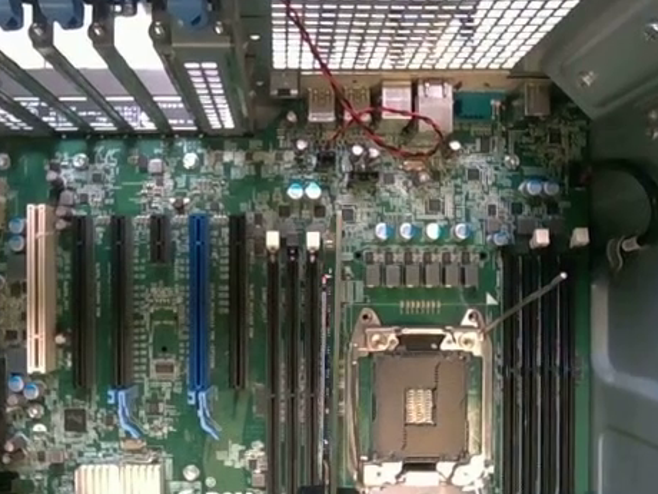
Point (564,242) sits 0.30 m from the camera.
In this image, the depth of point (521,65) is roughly 0.27 m.
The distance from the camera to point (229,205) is 0.30 m.
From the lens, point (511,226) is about 0.31 m away.
